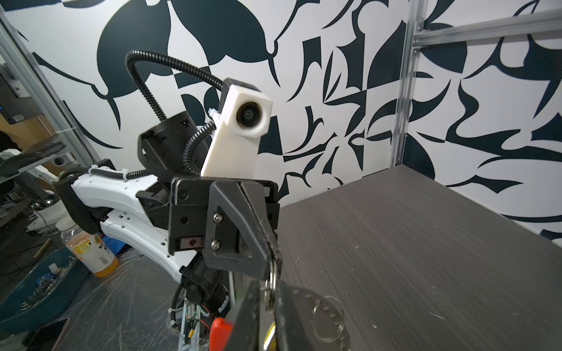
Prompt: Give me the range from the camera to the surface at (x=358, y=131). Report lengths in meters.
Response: 0.744

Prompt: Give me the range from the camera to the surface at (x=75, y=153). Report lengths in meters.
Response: 0.520

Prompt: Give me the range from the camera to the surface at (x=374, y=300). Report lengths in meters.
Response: 0.411

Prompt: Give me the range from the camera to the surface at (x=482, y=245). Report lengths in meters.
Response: 0.461

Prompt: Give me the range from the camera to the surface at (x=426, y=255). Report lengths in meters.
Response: 0.466

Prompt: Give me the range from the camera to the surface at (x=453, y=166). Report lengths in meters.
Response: 0.626

